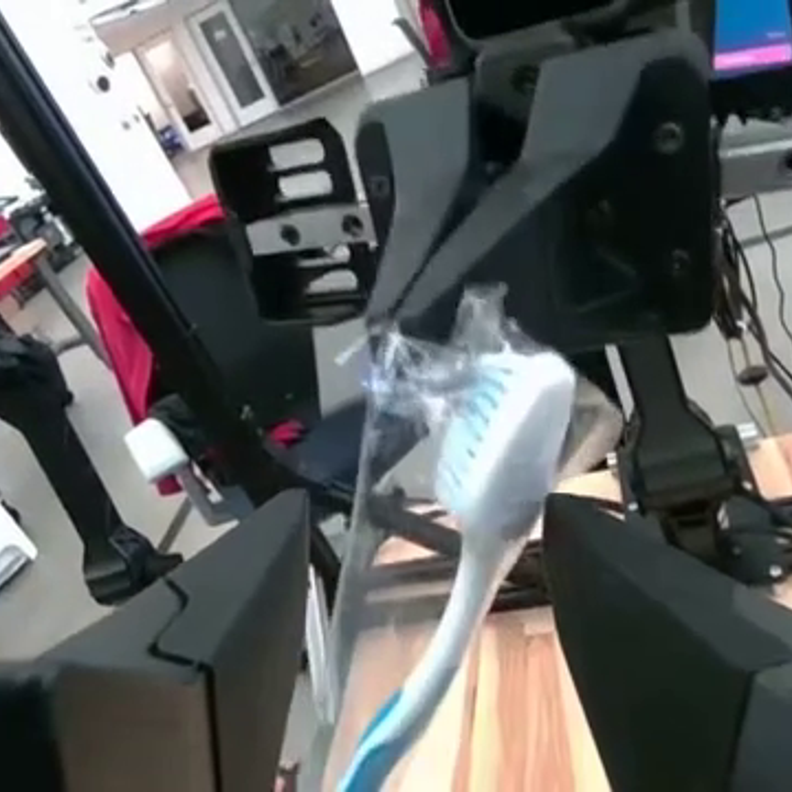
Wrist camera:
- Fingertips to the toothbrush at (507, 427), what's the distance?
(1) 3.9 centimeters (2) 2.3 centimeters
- 2
